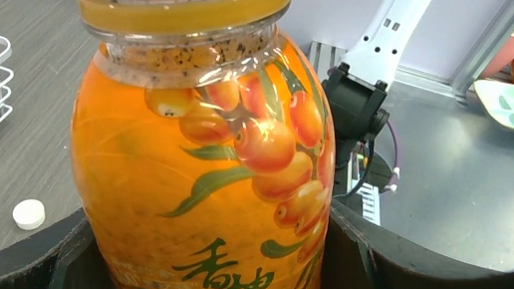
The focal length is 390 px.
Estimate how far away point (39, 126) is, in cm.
51.9
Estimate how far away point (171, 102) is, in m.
0.072
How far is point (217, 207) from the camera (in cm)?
7.5
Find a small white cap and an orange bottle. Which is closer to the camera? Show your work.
Small white cap: pixel (28, 213), depth ~ 41.8 cm
Orange bottle: pixel (202, 140), depth ~ 7.2 cm
Depths: 7.2 < 41.8
Answer: orange bottle
